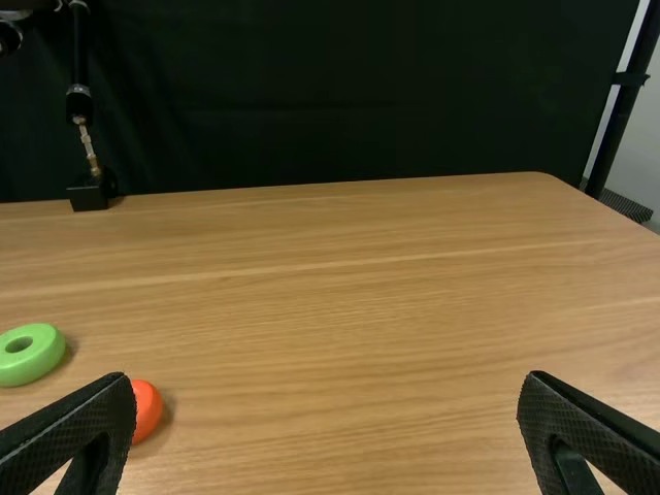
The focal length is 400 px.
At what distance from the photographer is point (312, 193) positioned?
0.59 m

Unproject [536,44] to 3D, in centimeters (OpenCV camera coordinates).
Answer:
(35.7, -34.2, 66.2)

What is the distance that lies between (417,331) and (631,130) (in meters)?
1.84

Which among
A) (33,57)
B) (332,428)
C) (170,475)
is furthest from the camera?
(33,57)

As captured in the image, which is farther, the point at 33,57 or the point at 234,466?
the point at 33,57

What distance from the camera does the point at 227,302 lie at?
14.67 inches

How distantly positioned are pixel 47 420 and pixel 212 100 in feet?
2.13

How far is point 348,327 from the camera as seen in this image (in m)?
0.34

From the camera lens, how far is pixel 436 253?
0.44m

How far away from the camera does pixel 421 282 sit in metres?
0.40

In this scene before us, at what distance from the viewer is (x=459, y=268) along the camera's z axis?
0.42 metres

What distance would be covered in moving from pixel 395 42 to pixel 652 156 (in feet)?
4.95

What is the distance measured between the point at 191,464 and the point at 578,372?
277mm

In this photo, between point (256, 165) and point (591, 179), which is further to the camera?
point (591, 179)

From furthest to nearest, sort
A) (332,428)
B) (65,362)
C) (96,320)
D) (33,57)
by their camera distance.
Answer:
(33,57) → (96,320) → (65,362) → (332,428)

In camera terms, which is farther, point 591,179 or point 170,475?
point 591,179

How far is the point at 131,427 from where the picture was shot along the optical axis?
0.313ft

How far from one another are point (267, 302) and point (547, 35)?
2.134 ft

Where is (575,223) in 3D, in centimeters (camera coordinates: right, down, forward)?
(31.9, -3.3, 50.1)

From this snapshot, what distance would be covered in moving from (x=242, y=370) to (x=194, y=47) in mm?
520

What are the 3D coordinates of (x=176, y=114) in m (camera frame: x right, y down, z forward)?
(-0.239, -0.220, 0.650)

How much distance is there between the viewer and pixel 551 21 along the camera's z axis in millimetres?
646

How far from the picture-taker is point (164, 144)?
671 mm
